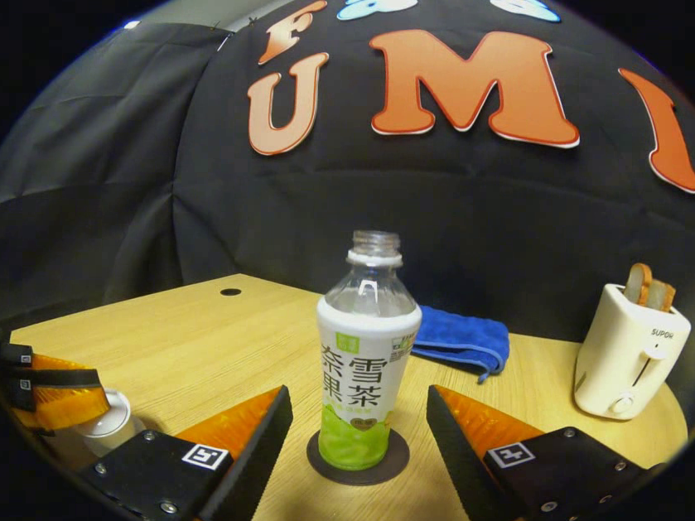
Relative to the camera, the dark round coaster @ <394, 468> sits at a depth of 0.151 m.
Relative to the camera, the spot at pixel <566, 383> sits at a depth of 0.233 m.
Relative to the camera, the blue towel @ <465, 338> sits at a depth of 0.336 m.
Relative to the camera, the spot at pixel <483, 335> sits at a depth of 0.338 m.
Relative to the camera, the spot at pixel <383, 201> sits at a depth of 0.428 m.
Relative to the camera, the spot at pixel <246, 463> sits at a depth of 0.061 m.
